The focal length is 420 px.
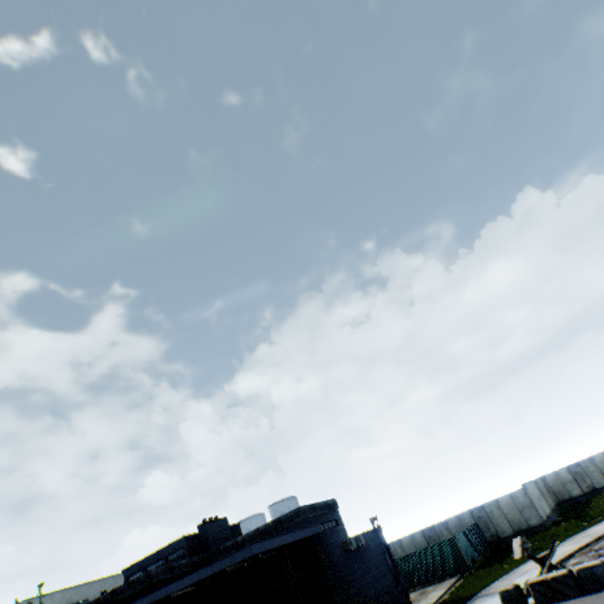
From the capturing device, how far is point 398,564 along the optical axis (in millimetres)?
31136

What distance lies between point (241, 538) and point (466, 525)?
2205 centimetres

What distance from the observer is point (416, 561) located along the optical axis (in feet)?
99.9

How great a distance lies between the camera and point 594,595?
48.4 ft

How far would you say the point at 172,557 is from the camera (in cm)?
2520

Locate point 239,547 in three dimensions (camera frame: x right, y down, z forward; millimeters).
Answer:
(-3677, 14465, 23051)

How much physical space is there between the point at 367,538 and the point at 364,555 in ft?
4.35

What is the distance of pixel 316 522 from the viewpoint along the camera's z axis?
864 inches

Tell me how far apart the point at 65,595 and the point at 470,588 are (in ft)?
108

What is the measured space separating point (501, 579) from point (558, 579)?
751 cm

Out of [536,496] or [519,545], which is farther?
[536,496]

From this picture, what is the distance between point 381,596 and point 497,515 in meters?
16.6

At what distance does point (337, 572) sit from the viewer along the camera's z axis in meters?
20.8

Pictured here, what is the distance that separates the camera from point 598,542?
22.5m

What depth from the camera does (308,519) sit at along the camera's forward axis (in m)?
21.6

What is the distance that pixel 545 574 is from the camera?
54.0 feet

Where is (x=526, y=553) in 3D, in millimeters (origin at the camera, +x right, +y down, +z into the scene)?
(10178, 11563, 18152)

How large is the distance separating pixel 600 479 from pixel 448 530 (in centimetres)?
1739

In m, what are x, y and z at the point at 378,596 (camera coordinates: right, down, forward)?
(4.32, 16.75, 22.14)

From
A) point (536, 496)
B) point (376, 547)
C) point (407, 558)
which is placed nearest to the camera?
point (376, 547)

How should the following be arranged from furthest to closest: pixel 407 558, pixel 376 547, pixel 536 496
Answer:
pixel 536 496
pixel 407 558
pixel 376 547

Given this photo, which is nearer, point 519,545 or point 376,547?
point 376,547
